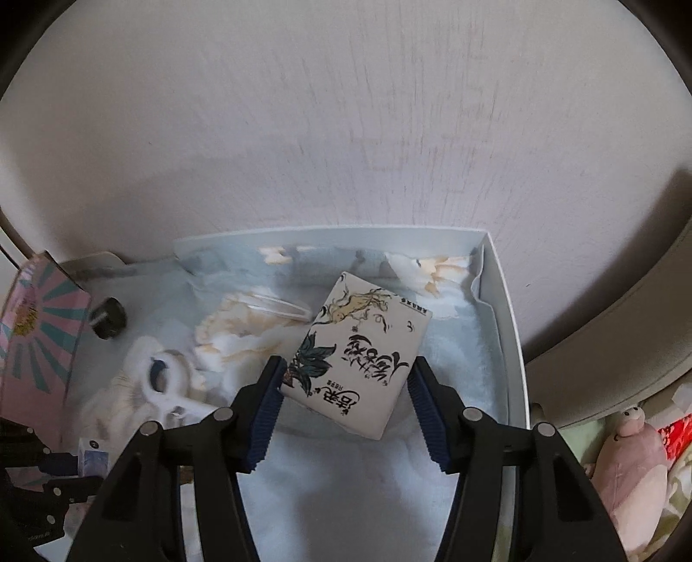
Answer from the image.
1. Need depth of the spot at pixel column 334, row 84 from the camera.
Approx. 3.7 in.
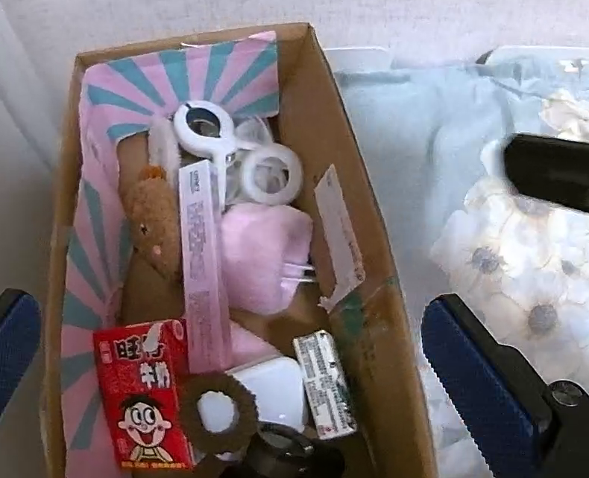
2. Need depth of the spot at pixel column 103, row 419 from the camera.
Approx. 9.6 in.
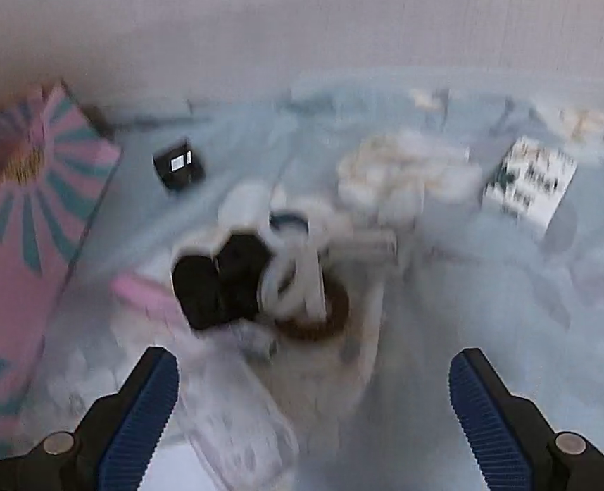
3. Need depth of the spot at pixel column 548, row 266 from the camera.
Approx. 9.6 in.
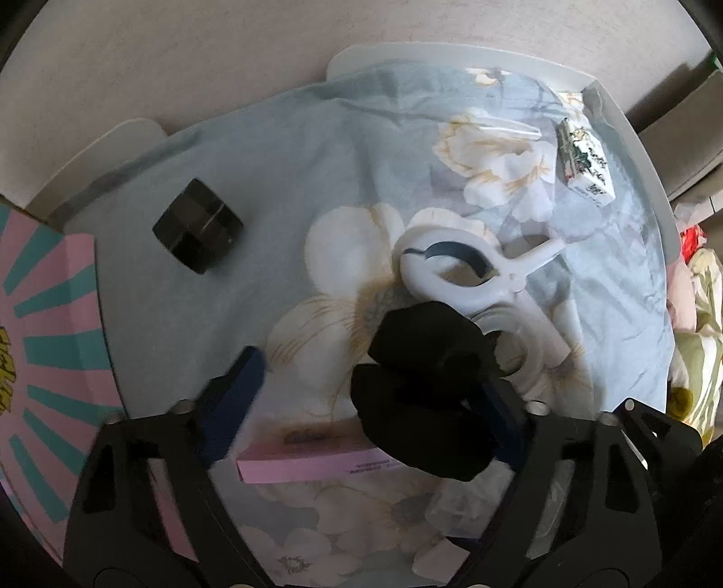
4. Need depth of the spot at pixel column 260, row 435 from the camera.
Approx. 5.2 in.
